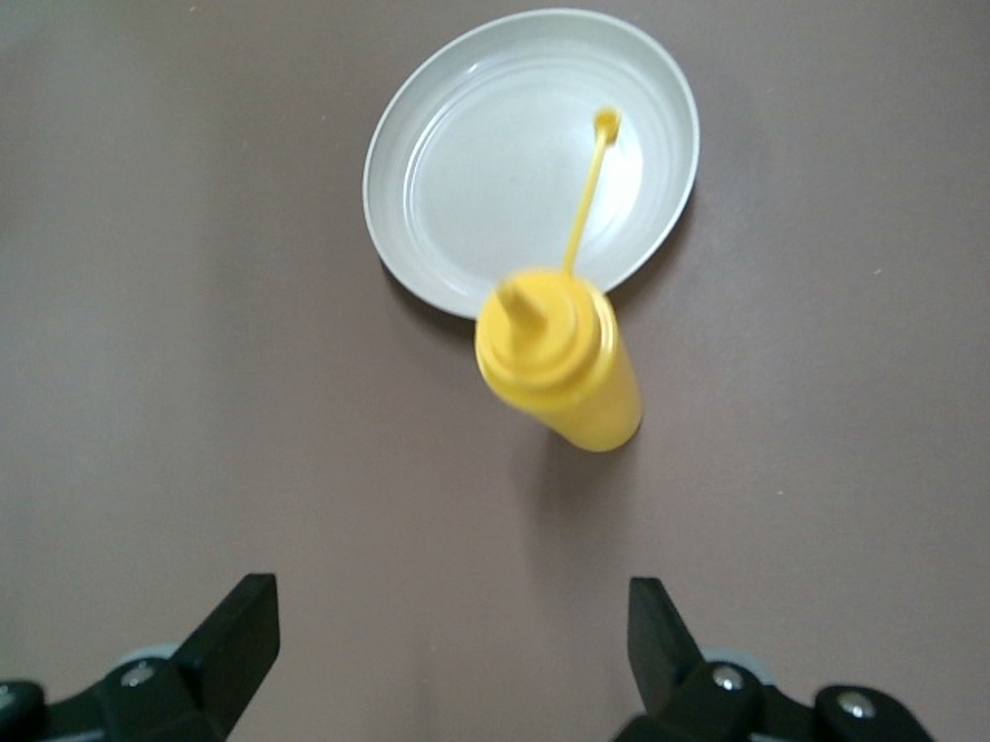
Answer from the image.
The Euclidean distance from the gripper fingertips to the beige plate seen at x=464, y=156 is 291 millimeters.
For alignment with the bottle seen at x=559, y=360, the direction of travel is right.
Measured from the camera, the bottle seen at x=559, y=360 is 184 millimeters away.
